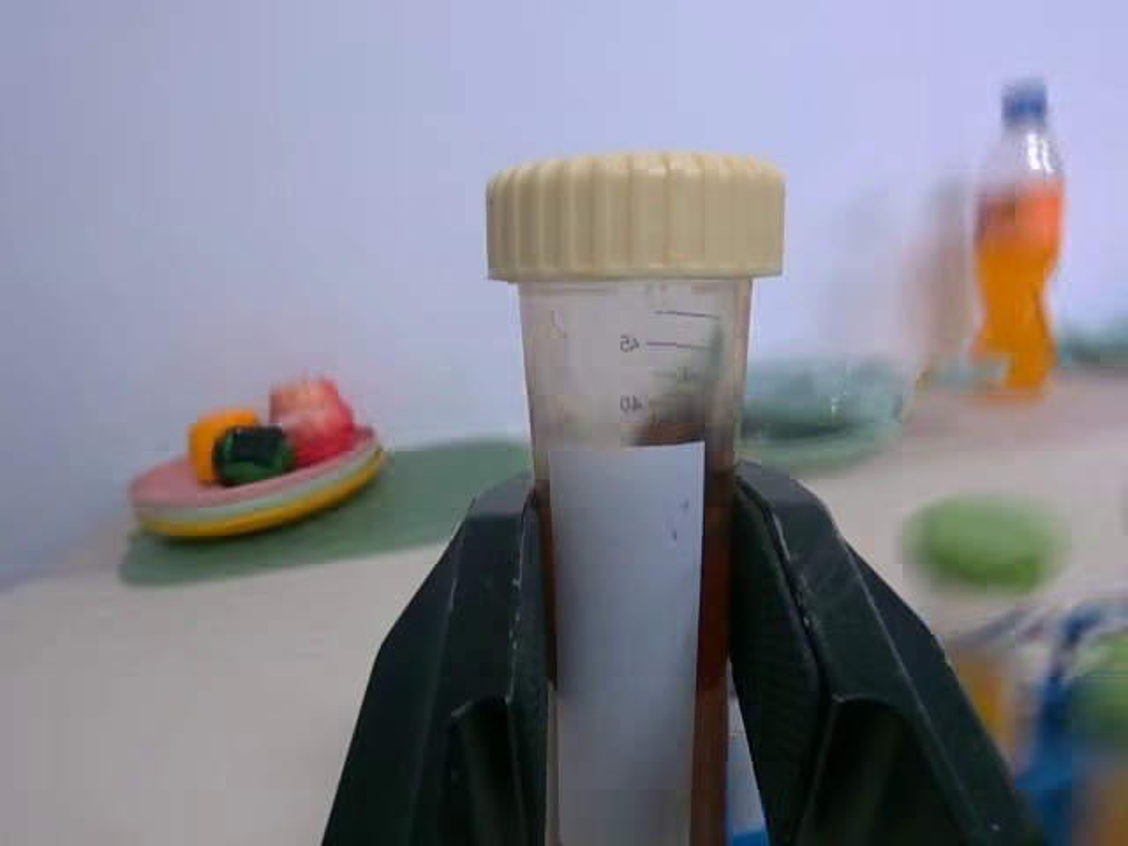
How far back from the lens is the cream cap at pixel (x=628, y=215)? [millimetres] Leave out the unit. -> 69
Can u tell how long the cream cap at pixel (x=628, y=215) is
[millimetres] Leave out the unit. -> 32
